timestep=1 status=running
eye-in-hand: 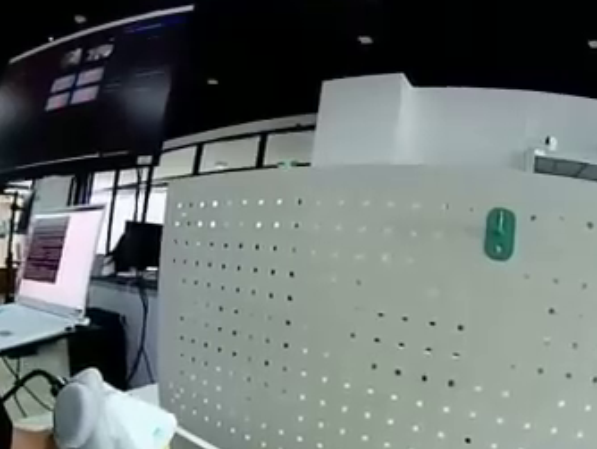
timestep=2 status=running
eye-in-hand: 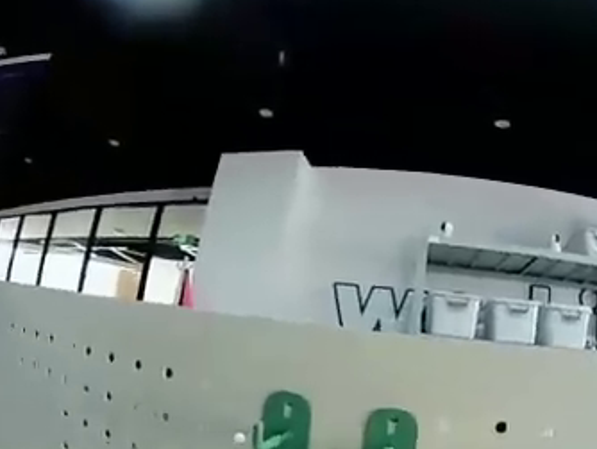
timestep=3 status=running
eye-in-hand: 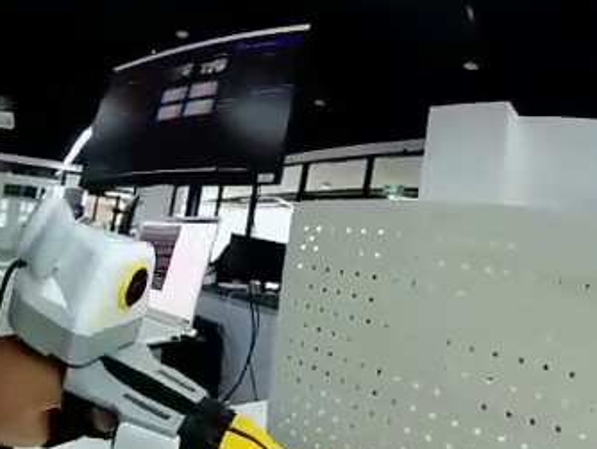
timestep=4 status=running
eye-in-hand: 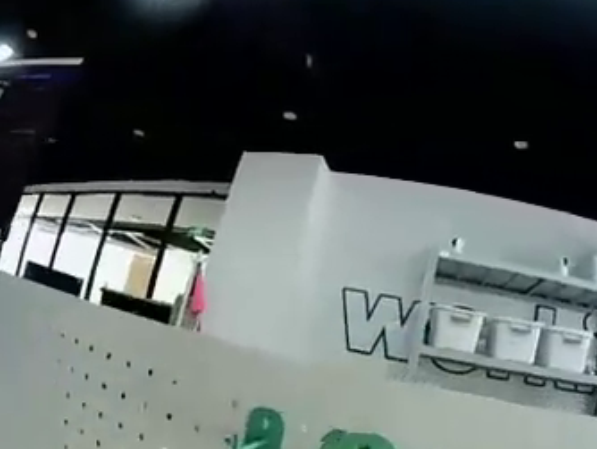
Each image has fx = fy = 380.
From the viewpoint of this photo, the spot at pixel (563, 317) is 2.207 m away.
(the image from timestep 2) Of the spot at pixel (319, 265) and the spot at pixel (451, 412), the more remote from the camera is the spot at pixel (319, 265).
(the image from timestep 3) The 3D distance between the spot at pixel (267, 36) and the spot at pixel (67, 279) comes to 0.730 m.
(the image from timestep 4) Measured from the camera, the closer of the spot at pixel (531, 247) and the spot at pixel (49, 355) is the spot at pixel (49, 355).
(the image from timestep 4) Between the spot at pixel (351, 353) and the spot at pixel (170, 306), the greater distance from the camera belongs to the spot at pixel (170, 306).
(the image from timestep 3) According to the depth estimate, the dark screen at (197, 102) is 0.777 m from the camera.
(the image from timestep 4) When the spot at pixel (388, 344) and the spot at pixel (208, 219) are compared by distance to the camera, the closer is the spot at pixel (388, 344).
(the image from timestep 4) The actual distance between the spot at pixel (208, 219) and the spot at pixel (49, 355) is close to 3.765 m.
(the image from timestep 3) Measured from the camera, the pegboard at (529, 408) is 0.255 m away.
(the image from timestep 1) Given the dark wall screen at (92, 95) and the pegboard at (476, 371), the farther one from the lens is the dark wall screen.
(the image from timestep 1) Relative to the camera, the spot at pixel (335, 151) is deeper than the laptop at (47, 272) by 2.320 m.
